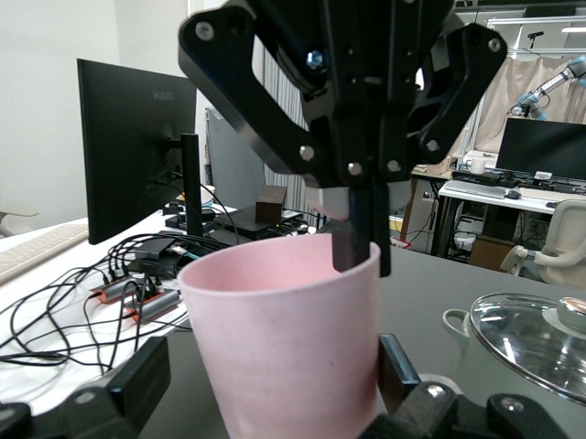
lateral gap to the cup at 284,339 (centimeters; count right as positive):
+0.7
